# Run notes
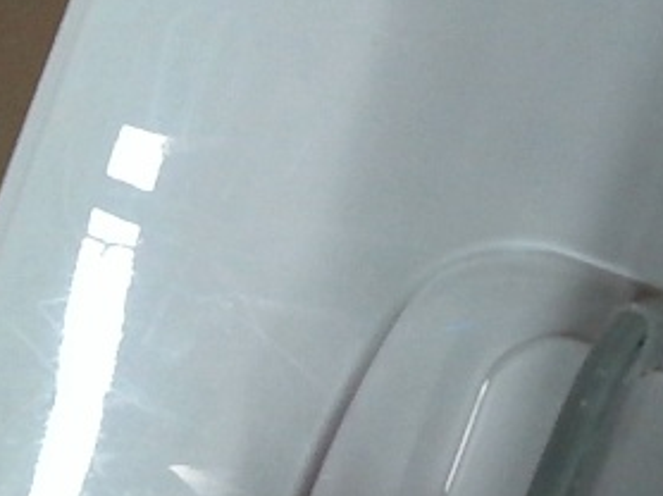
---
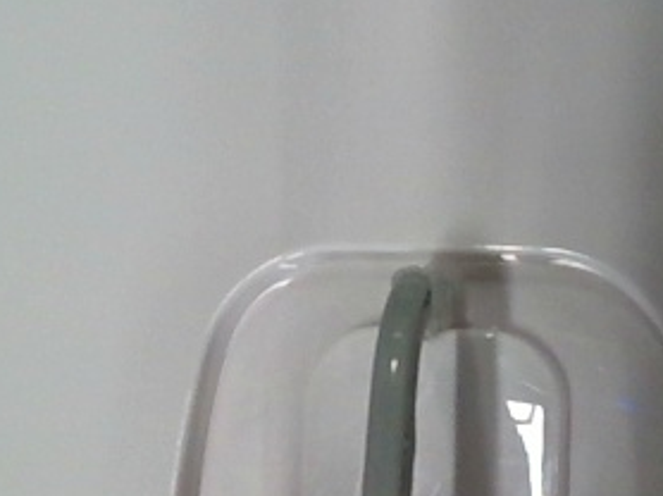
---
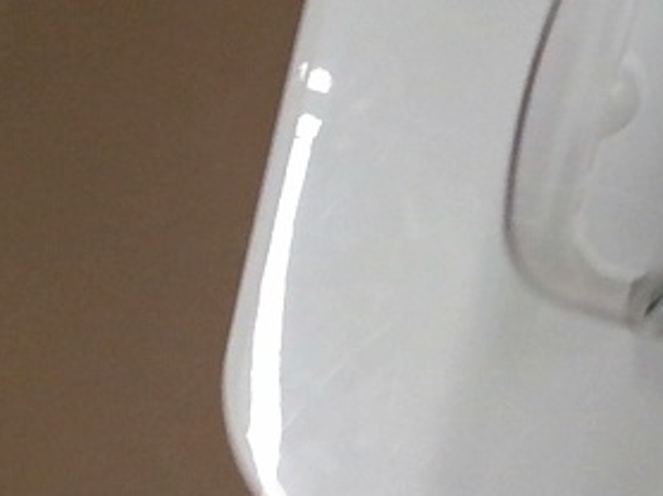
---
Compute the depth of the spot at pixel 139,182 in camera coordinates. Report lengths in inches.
18.3in
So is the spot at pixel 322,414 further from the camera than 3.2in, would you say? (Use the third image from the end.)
yes
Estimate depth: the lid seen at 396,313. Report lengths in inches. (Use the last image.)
11.1in
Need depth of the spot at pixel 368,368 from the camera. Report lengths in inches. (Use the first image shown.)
6.6in
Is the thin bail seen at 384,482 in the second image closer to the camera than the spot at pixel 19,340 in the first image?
yes
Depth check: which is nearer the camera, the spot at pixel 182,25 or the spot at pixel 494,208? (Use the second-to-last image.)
the spot at pixel 494,208
